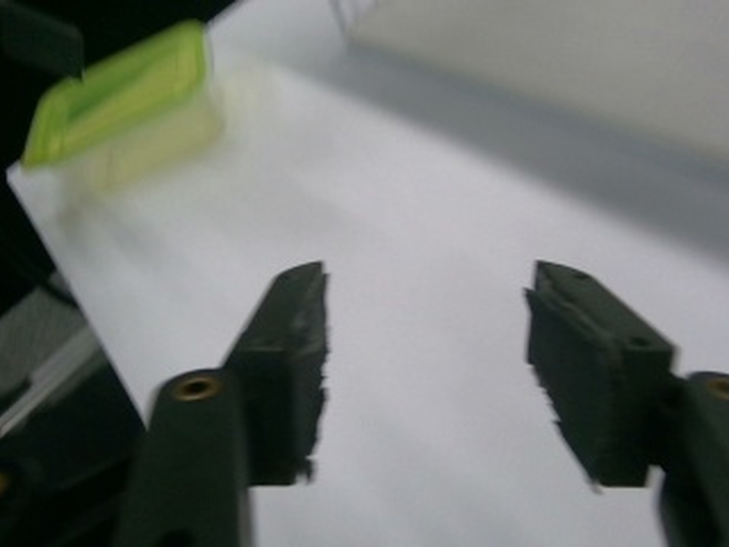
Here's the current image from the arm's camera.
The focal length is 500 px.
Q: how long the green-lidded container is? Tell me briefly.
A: It's about 14.9cm long.
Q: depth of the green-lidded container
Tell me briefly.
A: I'd say 34.6cm.
